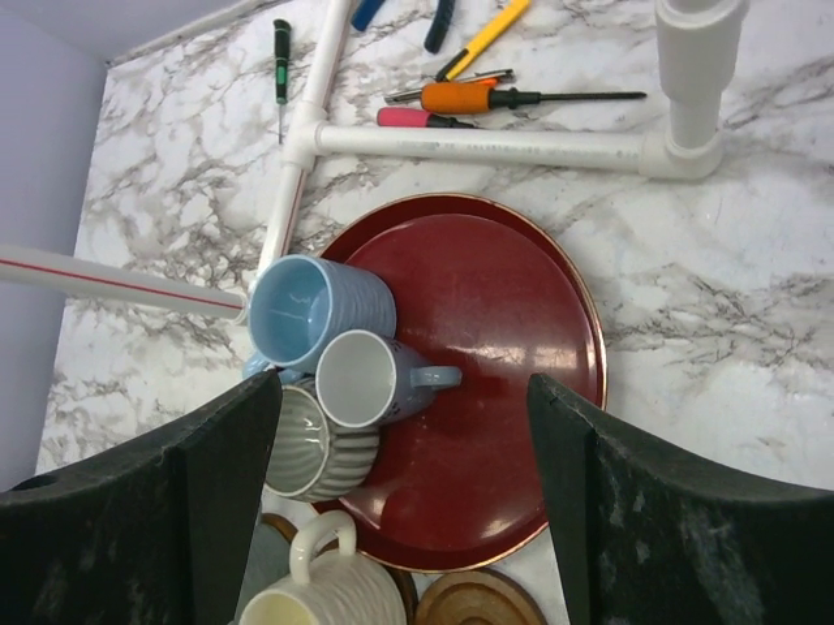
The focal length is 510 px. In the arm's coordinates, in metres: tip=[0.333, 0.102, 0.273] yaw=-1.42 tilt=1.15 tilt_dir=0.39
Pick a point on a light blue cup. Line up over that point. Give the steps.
Light blue cup: at (308, 300)
Spot straight below the gripper: (586, 408)
Offset right in the image ≈ -0.239 m
Offset up in the image ≈ 0.108 m
Image right, in the arm's axes = (cos(yaw), sin(yaw)) = (cos(-1.42), sin(-1.42)) = (0.150, -0.989)
Image up, in the arm's axes = (-sin(yaw), cos(yaw)) = (0.989, 0.150)
Move = offset right × image right + offset up × image up = -0.239 × (0.150, -0.989) + 0.108 × (0.989, 0.150) = (0.071, 0.253) m
Goal = tip + move = (0.333, 0.102) + (0.071, 0.253) = (0.404, 0.355) m
Length of the move = √(0.071² + 0.253²) = 0.263 m
Lined up before the move (within 0.02 m)? 0.263 ≥ 0.02, so no
